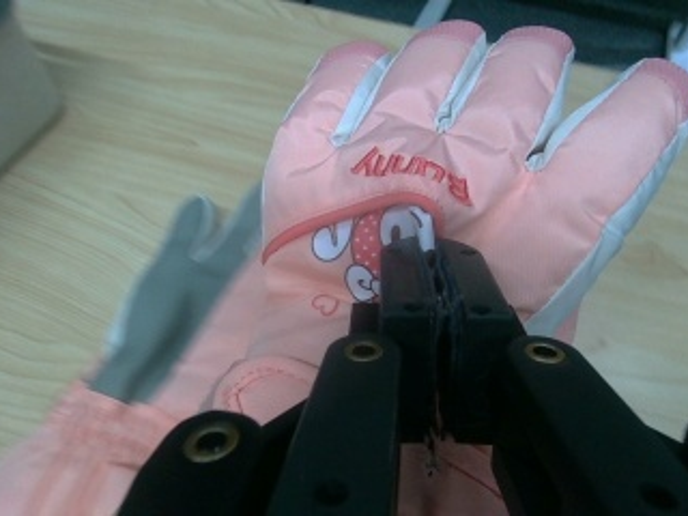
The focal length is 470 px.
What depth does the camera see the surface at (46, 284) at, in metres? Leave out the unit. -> 0.276
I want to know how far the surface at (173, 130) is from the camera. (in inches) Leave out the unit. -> 13.5
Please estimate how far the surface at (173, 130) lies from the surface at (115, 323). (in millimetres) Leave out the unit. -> 153
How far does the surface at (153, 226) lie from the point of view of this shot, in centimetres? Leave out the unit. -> 29.5
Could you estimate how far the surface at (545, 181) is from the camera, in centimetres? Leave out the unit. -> 12.1
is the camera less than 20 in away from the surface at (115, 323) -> Yes
